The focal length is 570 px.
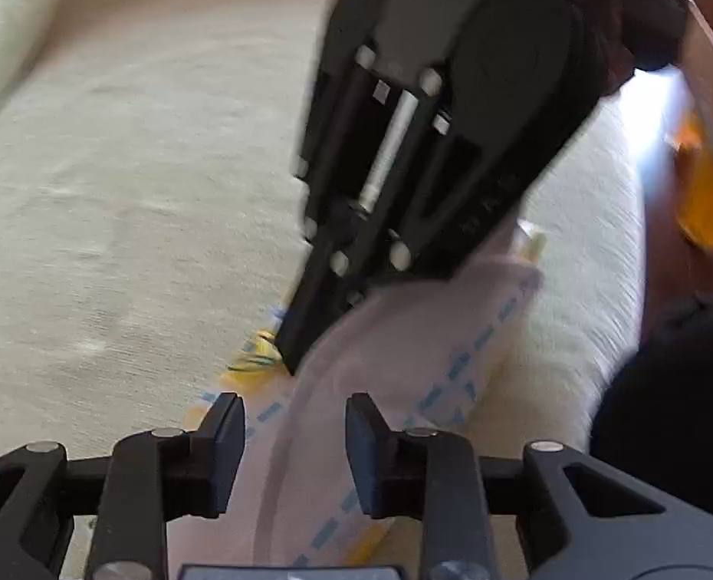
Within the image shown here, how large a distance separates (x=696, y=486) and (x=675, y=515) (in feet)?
0.478

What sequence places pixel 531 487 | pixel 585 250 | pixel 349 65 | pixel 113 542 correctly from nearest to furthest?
pixel 113 542 < pixel 531 487 < pixel 349 65 < pixel 585 250

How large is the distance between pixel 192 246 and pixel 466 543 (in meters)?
0.250

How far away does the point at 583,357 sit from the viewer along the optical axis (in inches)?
8.95

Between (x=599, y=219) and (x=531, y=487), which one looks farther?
(x=599, y=219)

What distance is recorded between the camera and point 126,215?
1.036 ft

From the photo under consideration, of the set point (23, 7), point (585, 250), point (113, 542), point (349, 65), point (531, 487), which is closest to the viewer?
point (113, 542)

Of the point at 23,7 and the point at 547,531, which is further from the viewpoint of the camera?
the point at 23,7

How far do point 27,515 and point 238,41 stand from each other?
0.426 metres

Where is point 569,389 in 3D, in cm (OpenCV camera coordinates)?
(8.6, 4.0, 21.9)

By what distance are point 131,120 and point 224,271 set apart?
179 millimetres

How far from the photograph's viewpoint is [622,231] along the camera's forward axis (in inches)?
10.65

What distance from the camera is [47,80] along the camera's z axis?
0.456m

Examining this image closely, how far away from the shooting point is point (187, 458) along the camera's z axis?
3.91 inches

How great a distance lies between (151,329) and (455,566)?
8.86 inches

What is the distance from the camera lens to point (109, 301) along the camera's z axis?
27.6 centimetres

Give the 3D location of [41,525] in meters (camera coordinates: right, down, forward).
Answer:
(-0.046, 0.036, 0.072)

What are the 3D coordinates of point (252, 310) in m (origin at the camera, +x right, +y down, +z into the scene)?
(-0.047, 0.009, 0.260)

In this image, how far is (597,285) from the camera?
0.817 ft

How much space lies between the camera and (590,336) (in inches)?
9.18

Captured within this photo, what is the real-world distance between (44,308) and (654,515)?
297 mm

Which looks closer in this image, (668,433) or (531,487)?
(531,487)

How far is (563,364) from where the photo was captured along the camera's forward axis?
0.741 ft
